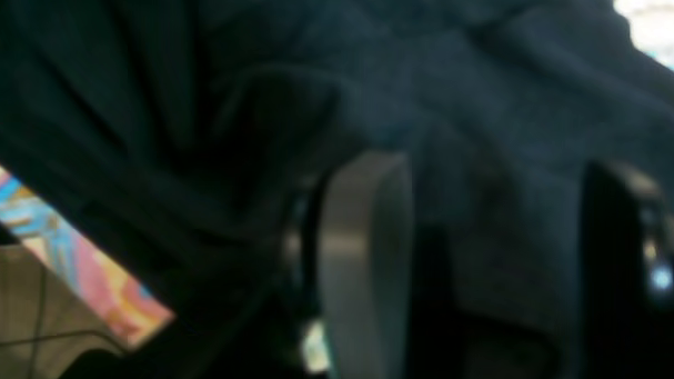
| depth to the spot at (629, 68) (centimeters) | 16 |
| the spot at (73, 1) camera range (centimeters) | 21 |
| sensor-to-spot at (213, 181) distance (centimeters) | 18 |
